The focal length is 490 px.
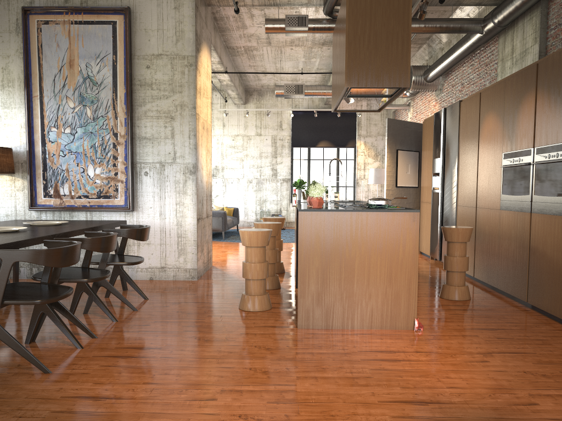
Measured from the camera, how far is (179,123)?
7580mm

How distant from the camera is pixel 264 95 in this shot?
1851 cm

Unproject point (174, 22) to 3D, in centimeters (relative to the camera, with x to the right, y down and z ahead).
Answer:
(-163, -313, 747)

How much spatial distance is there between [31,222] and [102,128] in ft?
6.69

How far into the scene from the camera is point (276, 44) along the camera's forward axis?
12.8m

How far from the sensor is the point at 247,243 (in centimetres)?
579

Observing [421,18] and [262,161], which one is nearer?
[421,18]

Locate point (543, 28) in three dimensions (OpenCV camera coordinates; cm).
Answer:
(397, -300, 736)

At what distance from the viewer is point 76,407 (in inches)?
128

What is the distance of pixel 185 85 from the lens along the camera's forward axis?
7.53 meters

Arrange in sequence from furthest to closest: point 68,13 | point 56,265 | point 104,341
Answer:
point 68,13 > point 104,341 > point 56,265

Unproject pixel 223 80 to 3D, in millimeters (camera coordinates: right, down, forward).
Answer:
(-1717, -4315, 14427)

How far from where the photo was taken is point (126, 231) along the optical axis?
572 cm

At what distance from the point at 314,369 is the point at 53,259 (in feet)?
7.42

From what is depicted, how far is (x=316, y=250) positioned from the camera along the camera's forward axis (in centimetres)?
505

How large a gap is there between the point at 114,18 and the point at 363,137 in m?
12.5

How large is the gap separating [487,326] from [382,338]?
129cm

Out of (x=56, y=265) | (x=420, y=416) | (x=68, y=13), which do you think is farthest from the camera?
(x=68, y=13)

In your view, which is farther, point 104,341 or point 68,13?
point 68,13

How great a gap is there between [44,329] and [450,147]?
726cm

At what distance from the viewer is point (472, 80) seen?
10381 mm

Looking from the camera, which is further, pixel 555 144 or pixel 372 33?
pixel 555 144

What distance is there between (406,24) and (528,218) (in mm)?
2871
